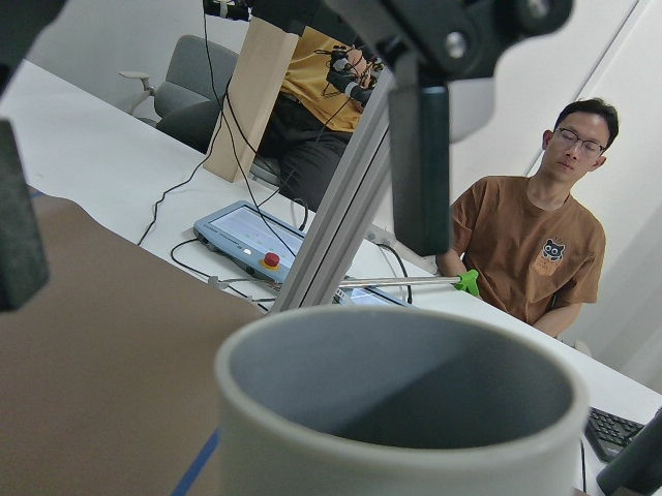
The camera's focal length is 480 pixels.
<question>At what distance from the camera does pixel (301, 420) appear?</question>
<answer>Roughly 14.4 centimeters from the viewpoint.</answer>
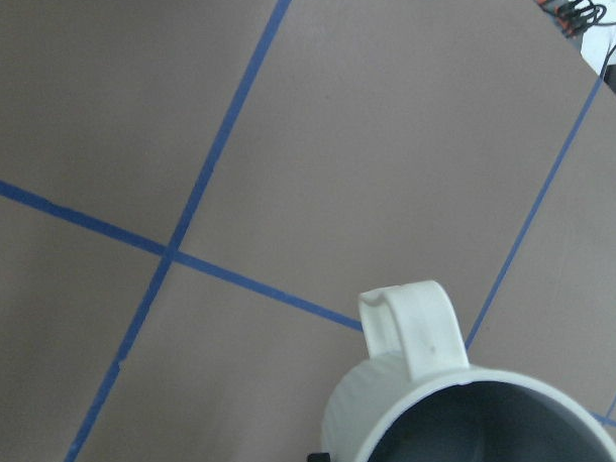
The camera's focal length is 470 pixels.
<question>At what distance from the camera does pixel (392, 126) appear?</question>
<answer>Roughly 47.5 centimeters from the viewpoint.</answer>
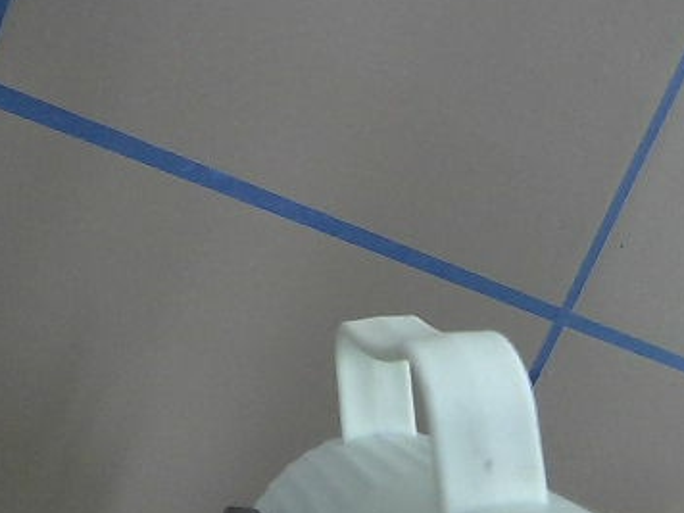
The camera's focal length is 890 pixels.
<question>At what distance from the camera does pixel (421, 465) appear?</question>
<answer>Roughly 20.9 centimeters from the viewpoint.</answer>
